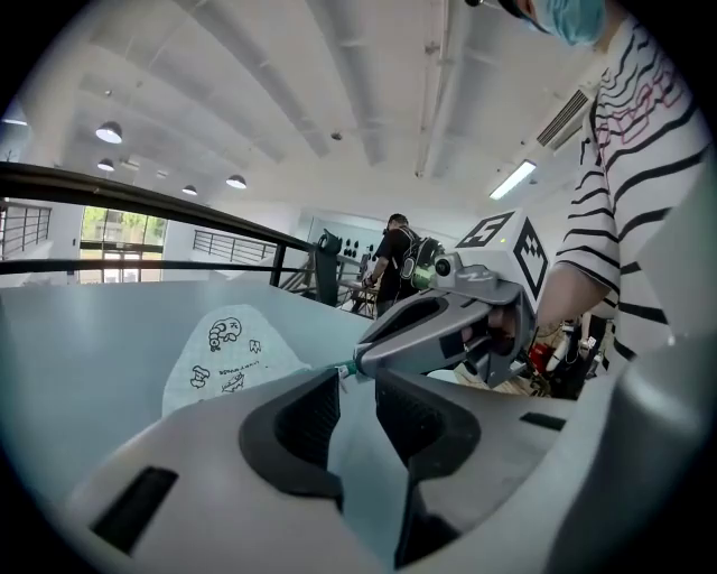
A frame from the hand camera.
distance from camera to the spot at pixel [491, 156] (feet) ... 7.6
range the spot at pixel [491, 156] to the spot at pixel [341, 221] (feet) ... 15.5
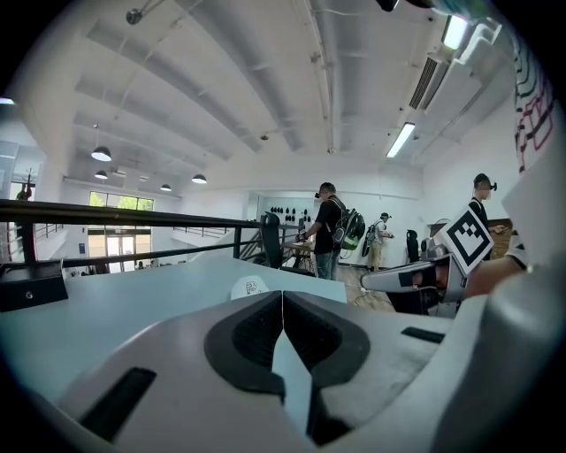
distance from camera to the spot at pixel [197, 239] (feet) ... 19.5
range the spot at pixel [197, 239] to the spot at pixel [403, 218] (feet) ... 27.8
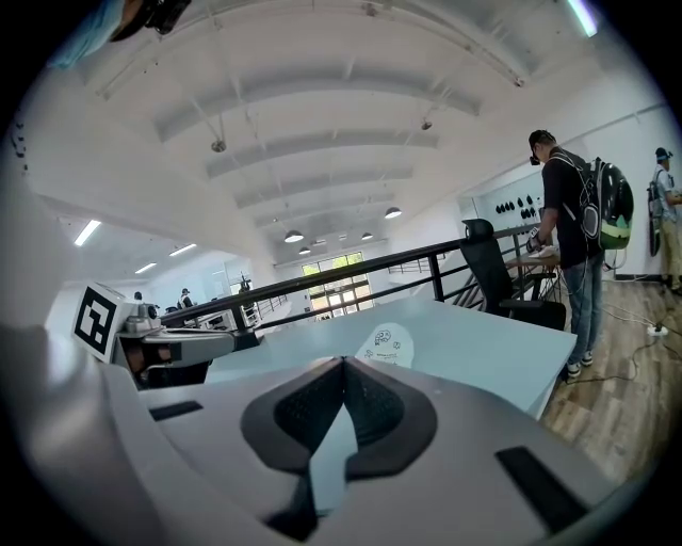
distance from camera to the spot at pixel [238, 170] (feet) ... 10.1
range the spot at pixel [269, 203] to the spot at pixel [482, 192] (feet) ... 22.5
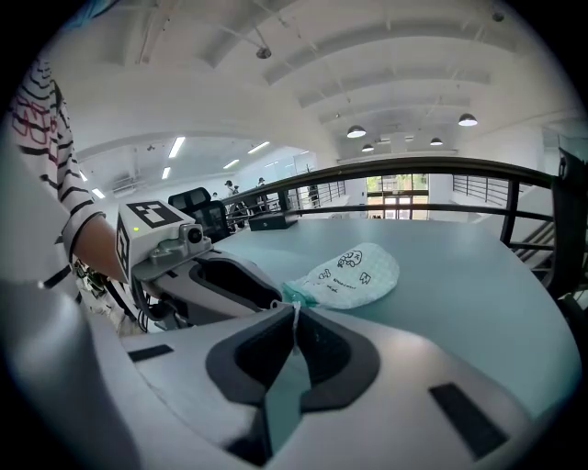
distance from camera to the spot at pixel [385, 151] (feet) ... 16.8
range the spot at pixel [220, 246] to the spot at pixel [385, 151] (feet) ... 24.9
